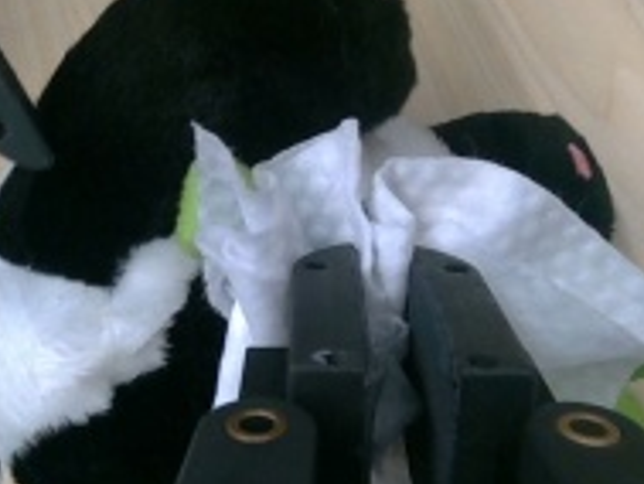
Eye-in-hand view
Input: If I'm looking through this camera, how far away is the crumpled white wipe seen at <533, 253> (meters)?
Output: 0.115 meters.
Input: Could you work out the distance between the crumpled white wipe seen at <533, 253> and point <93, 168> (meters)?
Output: 0.080 meters.
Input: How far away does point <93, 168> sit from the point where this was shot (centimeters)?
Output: 13.7 centimeters.
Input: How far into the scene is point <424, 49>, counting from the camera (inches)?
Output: 11.1 inches.
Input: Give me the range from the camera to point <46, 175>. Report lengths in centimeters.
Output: 13.7 centimeters.
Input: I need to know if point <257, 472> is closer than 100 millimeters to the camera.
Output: Yes.
